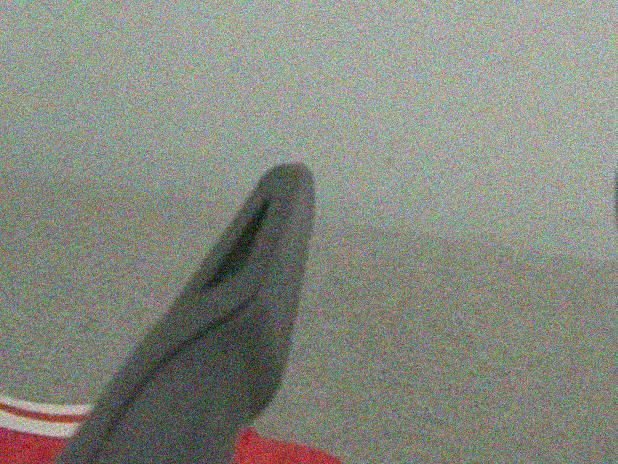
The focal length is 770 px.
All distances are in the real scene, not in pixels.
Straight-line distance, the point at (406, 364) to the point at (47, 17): 46.0 centimetres.
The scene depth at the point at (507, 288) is 40.1 centimetres.
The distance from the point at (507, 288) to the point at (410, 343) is 7.9 centimetres.
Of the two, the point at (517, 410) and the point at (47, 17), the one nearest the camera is the point at (517, 410).
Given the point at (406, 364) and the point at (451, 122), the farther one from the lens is the point at (451, 122).
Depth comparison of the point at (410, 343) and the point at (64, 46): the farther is the point at (64, 46).
